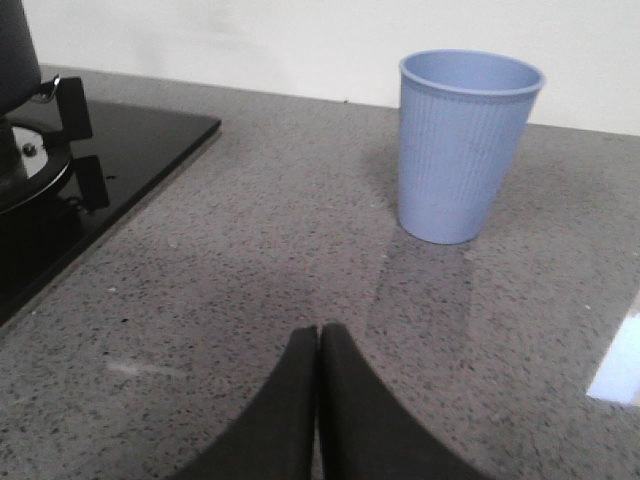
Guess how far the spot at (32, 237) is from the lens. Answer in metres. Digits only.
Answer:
0.300
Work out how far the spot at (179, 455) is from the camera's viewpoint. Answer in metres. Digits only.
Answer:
0.196
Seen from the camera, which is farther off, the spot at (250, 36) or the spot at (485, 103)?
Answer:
spot at (250, 36)
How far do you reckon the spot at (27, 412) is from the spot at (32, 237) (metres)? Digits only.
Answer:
0.127
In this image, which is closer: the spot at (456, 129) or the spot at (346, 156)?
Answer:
spot at (456, 129)
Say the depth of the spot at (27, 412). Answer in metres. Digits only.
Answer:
0.209
